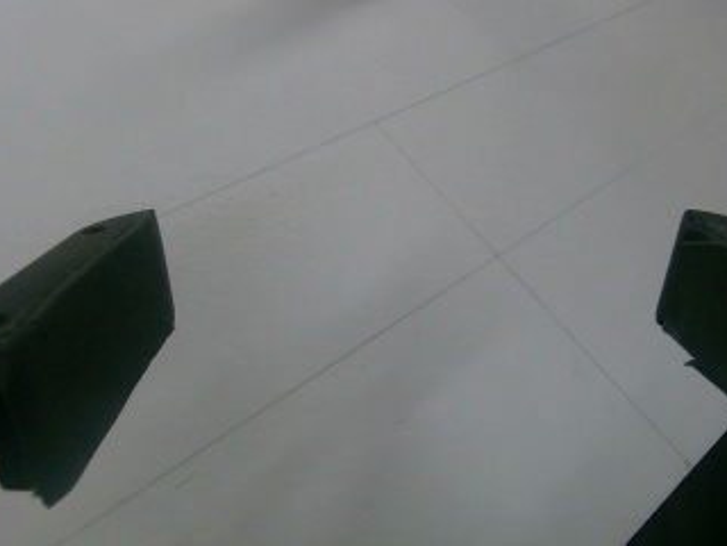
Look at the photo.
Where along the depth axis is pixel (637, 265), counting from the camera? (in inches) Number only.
8.6
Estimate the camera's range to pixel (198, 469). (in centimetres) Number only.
16.1
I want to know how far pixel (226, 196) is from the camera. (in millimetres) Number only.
216
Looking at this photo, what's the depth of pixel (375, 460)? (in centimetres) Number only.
16.8
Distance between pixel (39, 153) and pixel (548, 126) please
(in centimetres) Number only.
24.4
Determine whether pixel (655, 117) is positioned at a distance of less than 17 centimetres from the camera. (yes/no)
No.
